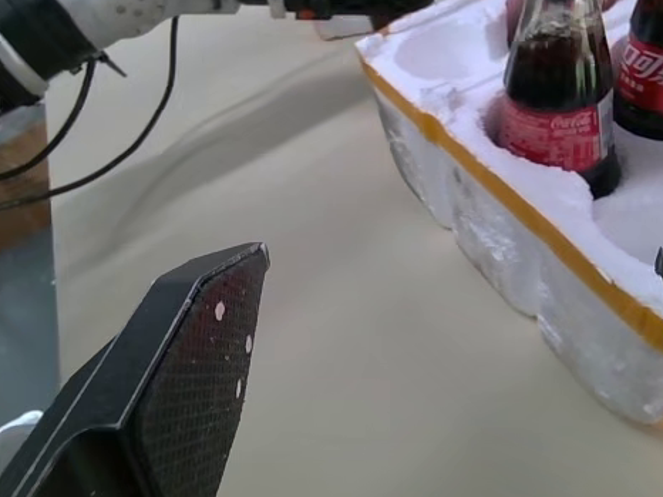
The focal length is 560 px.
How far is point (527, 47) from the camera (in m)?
0.234
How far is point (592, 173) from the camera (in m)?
0.258
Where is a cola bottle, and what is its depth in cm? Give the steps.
Pixel: (557, 103)
Endpoints: (508, 62), (610, 54)
Apparent size = √((610 − 508)² + (62 − 54)²) = 102 px
Real size ≈ 4.2 cm
Distance from the camera = focal length × real size / apparent size = 560 × 4.2 / 102 = 23.1 cm
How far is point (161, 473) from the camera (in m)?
0.061
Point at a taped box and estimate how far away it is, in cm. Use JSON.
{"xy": [569, 258], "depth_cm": 21.2}
